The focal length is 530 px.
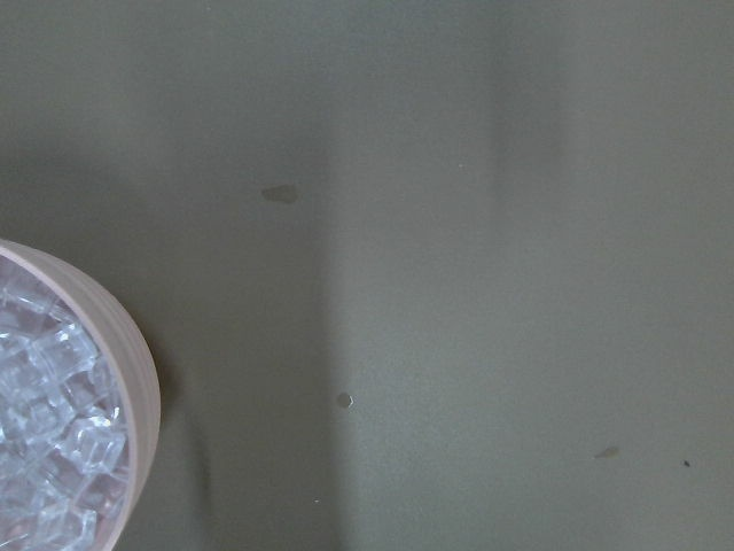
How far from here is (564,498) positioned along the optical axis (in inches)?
13.37

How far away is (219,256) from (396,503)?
196 mm

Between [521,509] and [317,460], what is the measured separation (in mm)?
135

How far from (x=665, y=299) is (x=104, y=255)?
350mm

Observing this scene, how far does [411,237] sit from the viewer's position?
1.069 ft

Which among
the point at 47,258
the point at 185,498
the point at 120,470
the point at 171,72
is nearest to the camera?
the point at 47,258

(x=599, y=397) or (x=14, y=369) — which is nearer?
(x=14, y=369)

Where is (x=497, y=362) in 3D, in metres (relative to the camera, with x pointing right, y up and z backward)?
(0.081, -0.055, -0.332)

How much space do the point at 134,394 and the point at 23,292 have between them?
0.090 meters

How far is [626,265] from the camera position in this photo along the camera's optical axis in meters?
0.321

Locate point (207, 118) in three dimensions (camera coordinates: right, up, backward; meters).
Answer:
(-0.099, 0.095, -0.325)

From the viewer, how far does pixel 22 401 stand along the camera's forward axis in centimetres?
28.7

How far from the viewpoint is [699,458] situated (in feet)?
1.090

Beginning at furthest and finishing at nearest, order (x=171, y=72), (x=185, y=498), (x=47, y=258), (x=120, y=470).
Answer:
(x=185, y=498) > (x=171, y=72) > (x=120, y=470) > (x=47, y=258)

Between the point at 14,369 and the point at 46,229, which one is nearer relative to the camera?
the point at 14,369

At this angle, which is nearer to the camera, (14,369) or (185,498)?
(14,369)

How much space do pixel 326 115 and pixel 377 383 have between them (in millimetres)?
170

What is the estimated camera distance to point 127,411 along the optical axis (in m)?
0.248

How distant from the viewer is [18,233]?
33.9 centimetres

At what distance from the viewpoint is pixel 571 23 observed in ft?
1.007

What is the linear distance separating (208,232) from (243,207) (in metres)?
0.028

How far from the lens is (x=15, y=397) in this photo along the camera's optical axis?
11.26 inches

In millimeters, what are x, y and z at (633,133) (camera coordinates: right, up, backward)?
(156, 82, -312)
